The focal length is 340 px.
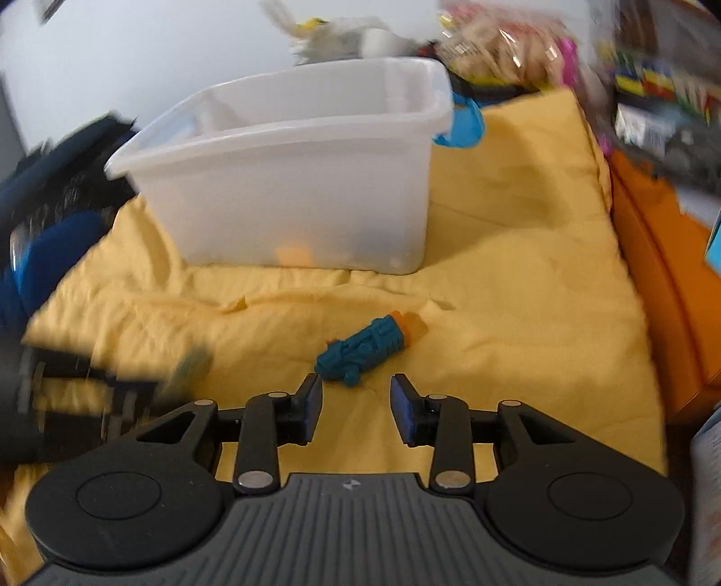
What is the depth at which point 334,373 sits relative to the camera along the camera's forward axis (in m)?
0.20

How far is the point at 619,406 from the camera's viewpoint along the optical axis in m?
0.15

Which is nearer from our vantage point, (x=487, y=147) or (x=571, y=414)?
(x=571, y=414)

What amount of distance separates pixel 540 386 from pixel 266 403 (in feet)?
0.53

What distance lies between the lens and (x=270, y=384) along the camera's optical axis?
0.21 meters

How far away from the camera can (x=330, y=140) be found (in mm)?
177

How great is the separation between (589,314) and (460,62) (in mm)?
392

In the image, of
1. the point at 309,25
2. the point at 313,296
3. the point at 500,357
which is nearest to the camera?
the point at 500,357

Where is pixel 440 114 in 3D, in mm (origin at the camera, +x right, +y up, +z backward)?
(44, 100, -153)

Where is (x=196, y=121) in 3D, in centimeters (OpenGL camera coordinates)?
(-17.5, 19.9, -29.7)

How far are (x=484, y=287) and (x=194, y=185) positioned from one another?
0.23 m

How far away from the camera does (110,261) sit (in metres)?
0.32

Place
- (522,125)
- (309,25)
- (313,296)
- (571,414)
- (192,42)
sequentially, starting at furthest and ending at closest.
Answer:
(192,42) → (309,25) → (522,125) → (313,296) → (571,414)

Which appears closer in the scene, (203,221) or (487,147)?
(203,221)

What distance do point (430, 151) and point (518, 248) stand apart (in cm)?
12.6

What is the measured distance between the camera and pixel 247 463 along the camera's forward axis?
6.1 centimetres

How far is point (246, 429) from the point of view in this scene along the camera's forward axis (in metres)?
0.07

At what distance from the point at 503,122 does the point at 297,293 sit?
30.5 cm

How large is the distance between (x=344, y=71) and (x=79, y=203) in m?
0.95

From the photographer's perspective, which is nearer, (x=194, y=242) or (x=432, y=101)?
(x=432, y=101)

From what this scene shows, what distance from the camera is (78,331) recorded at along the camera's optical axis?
25.3 cm

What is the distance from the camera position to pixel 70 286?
0.30 m

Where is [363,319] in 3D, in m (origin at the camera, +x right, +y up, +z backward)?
(0.004, -0.010, -0.231)
